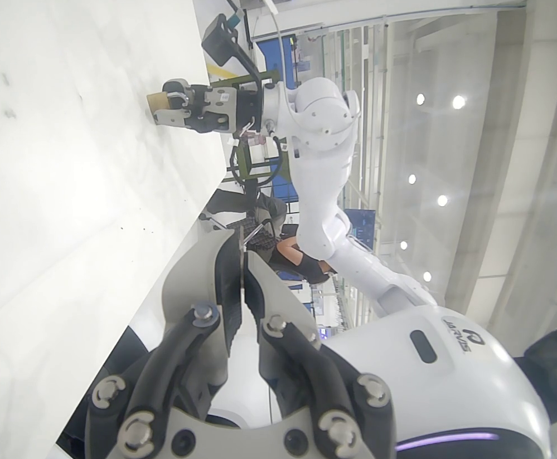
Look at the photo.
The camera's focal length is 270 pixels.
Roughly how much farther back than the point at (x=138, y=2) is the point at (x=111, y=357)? around 25.6 centimetres
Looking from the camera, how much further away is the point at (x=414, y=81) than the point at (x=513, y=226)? around 79.7 centimetres
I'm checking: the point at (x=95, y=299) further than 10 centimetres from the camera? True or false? true
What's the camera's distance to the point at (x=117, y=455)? around 4.9 centimetres
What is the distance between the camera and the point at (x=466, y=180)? around 425.9 centimetres
